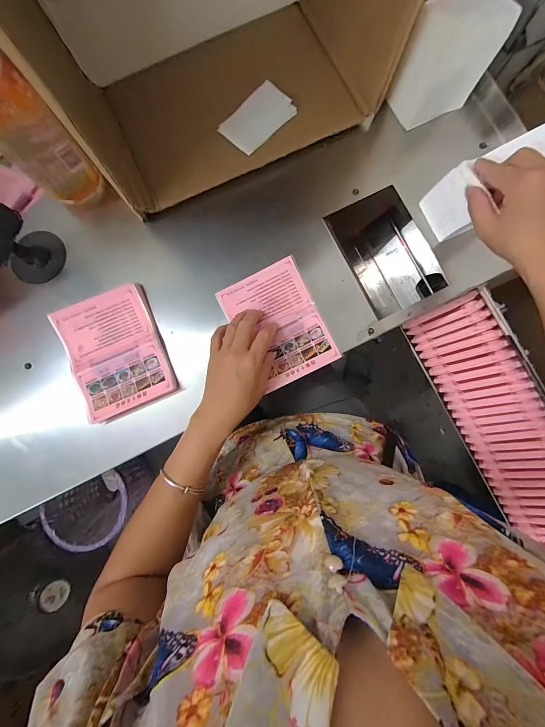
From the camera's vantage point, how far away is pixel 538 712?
0.119 metres

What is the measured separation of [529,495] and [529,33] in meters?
0.903

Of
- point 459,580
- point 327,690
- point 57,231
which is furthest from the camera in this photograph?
point 57,231

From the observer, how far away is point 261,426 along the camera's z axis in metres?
0.462

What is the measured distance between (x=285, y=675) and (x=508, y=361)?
48.7cm

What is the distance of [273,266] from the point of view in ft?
1.320

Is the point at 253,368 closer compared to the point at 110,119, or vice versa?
the point at 253,368

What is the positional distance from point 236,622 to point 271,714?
46 millimetres

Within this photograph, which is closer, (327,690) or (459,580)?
(327,690)

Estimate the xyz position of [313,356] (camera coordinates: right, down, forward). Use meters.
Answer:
(0.057, -0.010, 0.392)

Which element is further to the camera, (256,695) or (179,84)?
(179,84)

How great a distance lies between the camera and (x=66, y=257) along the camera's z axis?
1.426 ft

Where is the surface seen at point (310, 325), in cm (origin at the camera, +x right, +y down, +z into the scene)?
(5.4, -5.4, 39.9)

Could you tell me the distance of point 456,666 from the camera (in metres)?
0.136

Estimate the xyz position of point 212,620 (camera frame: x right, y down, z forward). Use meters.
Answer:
(-0.039, 0.166, 0.181)

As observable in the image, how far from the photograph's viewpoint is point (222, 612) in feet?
0.597

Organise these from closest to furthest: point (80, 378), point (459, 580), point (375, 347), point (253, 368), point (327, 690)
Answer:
point (327, 690) → point (459, 580) → point (253, 368) → point (80, 378) → point (375, 347)

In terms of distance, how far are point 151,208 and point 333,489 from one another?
44.2cm

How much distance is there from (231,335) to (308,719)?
31.6 cm

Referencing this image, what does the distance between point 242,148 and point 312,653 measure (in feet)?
1.783

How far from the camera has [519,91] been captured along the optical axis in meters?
0.704

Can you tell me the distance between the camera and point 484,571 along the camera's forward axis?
178 mm

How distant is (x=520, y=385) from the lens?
1.396 feet
